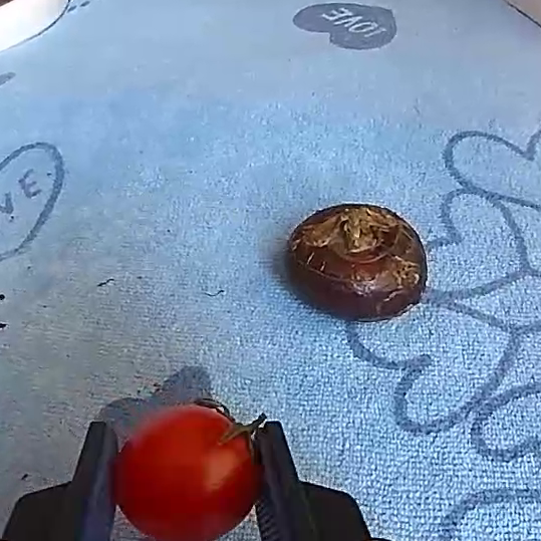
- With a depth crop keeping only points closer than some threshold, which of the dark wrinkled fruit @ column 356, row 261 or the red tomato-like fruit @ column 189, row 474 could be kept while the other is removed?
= the red tomato-like fruit
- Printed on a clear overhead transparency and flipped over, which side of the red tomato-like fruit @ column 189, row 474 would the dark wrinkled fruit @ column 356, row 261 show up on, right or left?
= left
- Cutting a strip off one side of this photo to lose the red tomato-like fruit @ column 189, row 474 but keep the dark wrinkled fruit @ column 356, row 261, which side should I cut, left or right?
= left
